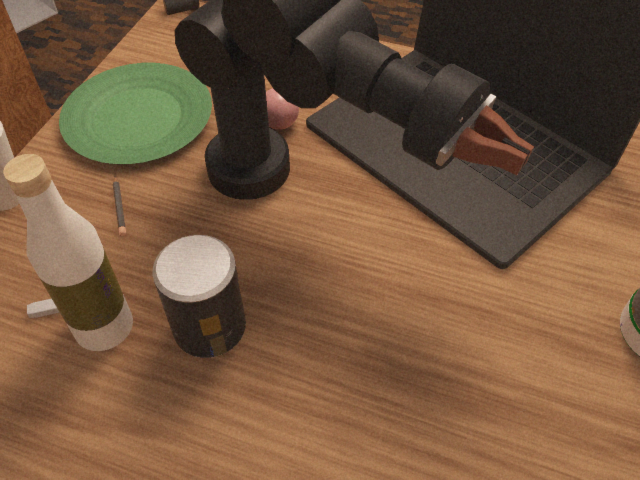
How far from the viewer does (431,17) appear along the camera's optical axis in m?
0.90

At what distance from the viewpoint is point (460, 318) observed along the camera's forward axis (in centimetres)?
69.6

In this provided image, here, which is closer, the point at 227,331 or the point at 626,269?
the point at 227,331

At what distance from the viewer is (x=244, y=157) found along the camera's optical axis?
76.7 centimetres

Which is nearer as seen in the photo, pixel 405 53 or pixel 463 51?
pixel 463 51

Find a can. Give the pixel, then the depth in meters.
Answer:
[200, 295], 0.586 meters

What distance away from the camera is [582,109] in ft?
2.63

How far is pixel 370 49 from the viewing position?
1.899ft

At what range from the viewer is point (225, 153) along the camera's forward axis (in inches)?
30.51

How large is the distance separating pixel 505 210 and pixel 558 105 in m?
0.16

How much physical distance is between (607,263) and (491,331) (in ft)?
0.53

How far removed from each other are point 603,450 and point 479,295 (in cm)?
18.9

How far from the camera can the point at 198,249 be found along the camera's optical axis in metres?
0.61

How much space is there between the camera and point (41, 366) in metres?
0.67

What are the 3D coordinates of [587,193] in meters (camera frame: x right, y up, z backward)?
(0.313, 0.054, -0.792)

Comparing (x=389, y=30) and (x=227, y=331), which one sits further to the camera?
(x=389, y=30)

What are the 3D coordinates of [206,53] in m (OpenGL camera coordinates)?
(-0.109, 0.178, -0.647)

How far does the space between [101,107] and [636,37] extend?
2.132 ft

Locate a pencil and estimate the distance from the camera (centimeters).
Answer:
(119, 207), 78.3 centimeters
